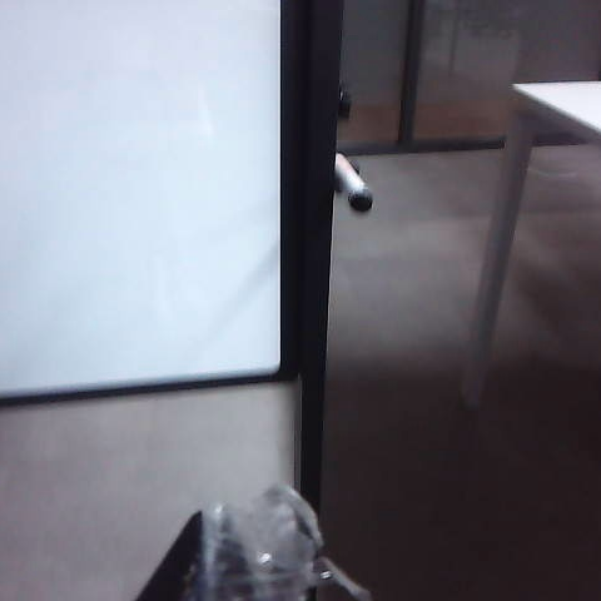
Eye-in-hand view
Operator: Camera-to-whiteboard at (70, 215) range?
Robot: That's 16.4 inches.
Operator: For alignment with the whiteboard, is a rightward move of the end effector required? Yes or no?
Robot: No.
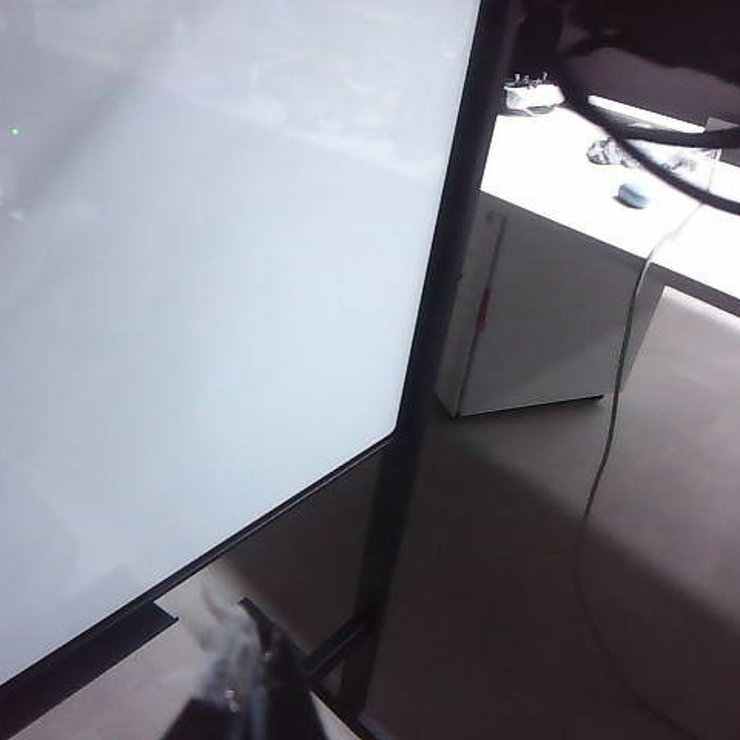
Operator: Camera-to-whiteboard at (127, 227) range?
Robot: That's 15.7 inches.
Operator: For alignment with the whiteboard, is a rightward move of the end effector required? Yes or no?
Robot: No.
